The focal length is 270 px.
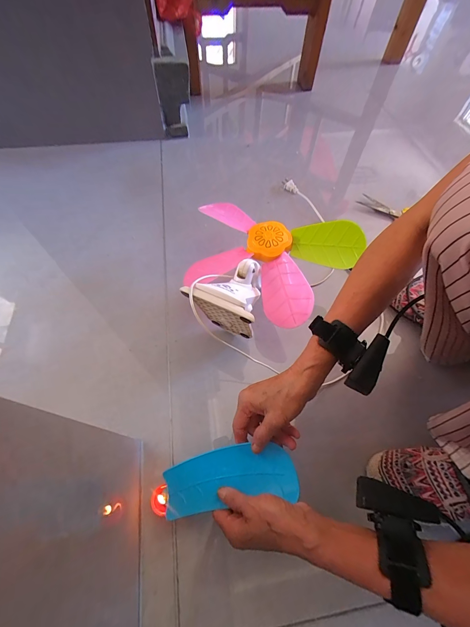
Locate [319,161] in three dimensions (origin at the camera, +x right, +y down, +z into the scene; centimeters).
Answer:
(45.7, -81.7, 144.8)

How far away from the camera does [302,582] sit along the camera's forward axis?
321 millimetres

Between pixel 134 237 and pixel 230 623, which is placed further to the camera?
pixel 134 237

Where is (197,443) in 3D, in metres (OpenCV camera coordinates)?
(-0.054, 0.189, 0.392)

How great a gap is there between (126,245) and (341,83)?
120.1 cm

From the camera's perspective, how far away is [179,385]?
1.431 ft

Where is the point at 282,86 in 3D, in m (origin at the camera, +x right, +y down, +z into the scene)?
(0.250, -1.201, 1.423)

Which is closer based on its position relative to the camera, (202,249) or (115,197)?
(202,249)

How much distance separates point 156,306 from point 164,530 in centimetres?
33.8

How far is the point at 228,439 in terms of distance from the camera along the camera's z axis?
15.47 inches

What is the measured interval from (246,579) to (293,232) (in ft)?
1.58

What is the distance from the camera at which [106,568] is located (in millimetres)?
311

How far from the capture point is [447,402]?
1.388ft

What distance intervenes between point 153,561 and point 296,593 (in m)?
0.17

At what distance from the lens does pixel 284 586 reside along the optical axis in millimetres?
319

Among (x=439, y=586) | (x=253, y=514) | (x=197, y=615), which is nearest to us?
(x=439, y=586)

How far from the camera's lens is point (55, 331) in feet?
1.56

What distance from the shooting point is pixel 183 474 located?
1.107ft

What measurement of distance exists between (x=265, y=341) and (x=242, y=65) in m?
1.87

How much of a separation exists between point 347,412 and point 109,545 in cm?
36.7

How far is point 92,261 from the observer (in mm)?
557

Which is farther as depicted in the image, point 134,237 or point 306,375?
point 134,237

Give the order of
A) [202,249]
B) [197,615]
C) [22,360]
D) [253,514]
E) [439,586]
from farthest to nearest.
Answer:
[202,249], [22,360], [197,615], [253,514], [439,586]
